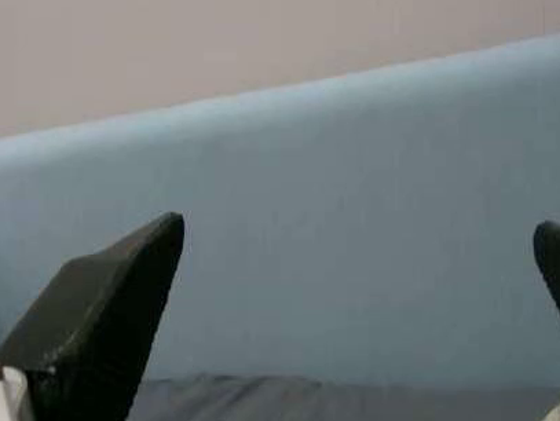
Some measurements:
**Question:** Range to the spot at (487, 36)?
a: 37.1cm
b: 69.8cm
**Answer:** b: 69.8cm

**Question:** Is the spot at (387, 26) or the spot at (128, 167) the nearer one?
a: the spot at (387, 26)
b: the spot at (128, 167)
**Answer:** b: the spot at (128, 167)

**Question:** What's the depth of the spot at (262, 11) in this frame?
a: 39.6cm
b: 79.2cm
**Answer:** b: 79.2cm

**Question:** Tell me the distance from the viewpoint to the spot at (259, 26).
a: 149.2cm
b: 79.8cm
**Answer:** b: 79.8cm

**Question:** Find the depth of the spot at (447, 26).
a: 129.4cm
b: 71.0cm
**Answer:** b: 71.0cm

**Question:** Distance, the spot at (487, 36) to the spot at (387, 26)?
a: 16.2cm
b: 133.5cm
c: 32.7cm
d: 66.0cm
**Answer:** a: 16.2cm

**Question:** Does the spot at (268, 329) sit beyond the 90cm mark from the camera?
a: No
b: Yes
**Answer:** a: No

